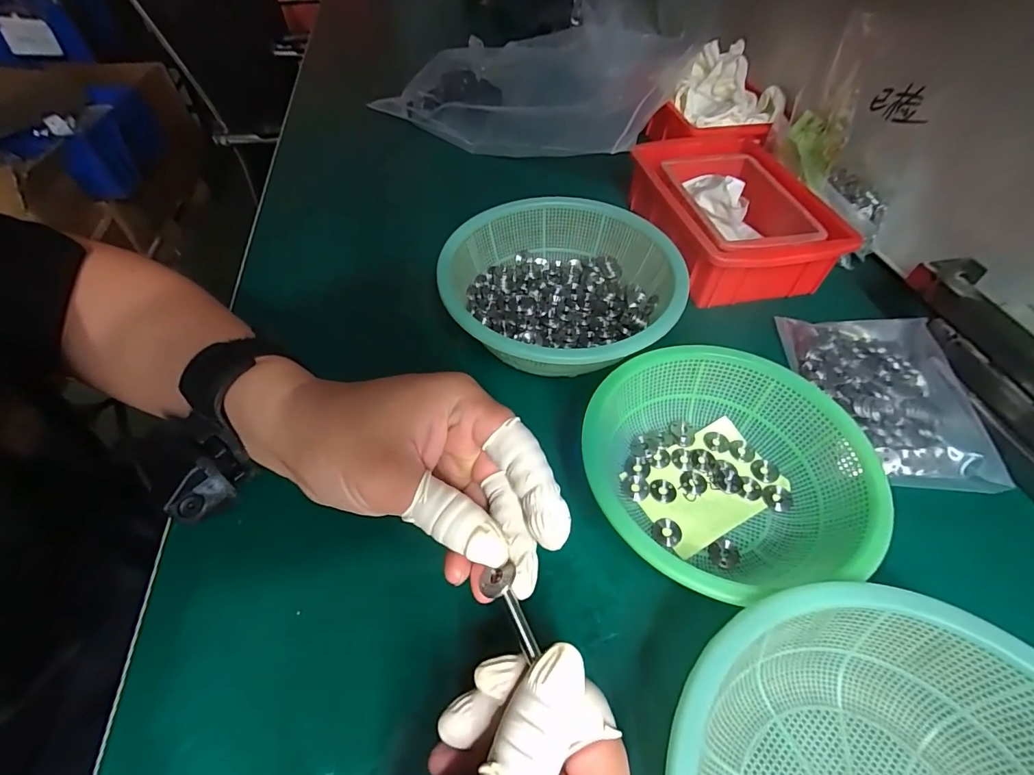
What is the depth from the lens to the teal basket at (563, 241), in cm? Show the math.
Edge pixels: (436, 283), (689, 283)
True size across the view: about 20.7 cm
Size in the image = 689 - 436 = 253 px
Focal length: about 460 px
Distance from the camera = focal length * true size / size in the image = 460 * 20.7 / 253 = 37.6 cm
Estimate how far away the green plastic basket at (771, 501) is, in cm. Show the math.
Edge pixels: (585, 474), (885, 474)
True size across the view: about 18.4 cm
Size in the image = 885 - 585 = 300 px
Distance from the camera = focal length * true size / size in the image = 460 * 18.4 / 300 = 28.2 cm
